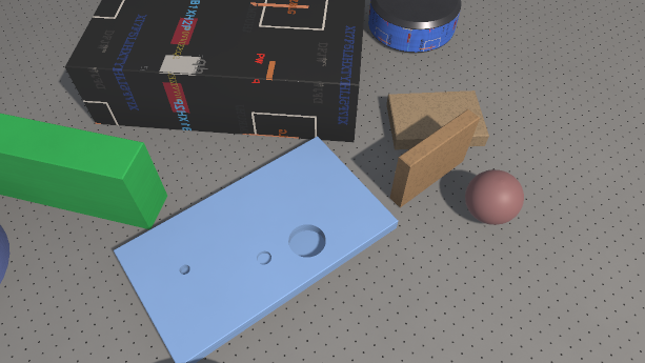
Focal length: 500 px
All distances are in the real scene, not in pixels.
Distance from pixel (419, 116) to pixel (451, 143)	6cm
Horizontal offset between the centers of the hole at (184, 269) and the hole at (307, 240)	9cm
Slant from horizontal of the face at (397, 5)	0 degrees
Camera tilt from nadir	35 degrees
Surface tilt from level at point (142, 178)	90 degrees
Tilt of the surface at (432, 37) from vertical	0 degrees
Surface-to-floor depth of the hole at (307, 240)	1cm
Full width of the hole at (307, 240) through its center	3cm
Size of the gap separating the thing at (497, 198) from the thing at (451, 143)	2cm
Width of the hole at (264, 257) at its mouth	1cm
